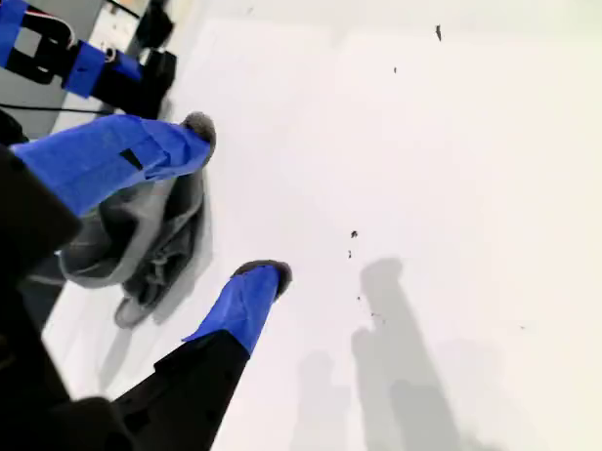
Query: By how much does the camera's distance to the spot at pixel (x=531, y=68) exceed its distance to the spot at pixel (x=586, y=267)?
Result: ~2.9 cm
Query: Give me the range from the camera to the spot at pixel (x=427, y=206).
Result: ~16.0 cm
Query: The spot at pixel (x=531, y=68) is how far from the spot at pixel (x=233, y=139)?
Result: ~20.5 cm
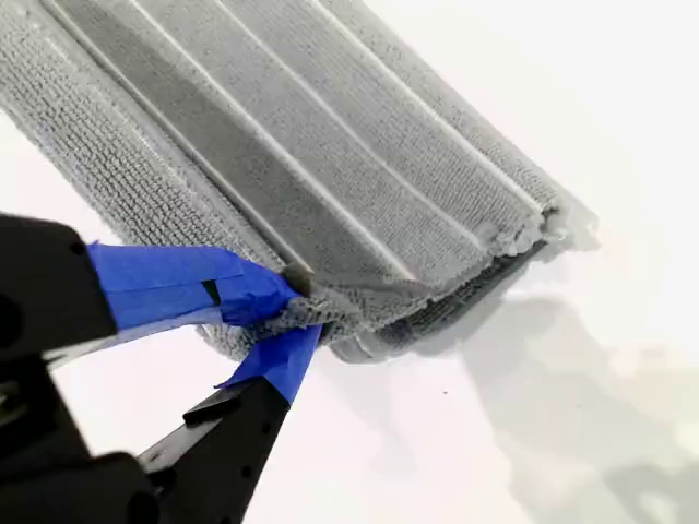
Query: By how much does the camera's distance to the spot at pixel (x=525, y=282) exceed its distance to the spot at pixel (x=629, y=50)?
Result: ~3.2 cm
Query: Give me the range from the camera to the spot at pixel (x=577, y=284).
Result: ~16.4 cm
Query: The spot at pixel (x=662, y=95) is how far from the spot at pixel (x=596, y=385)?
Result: ~9.2 cm
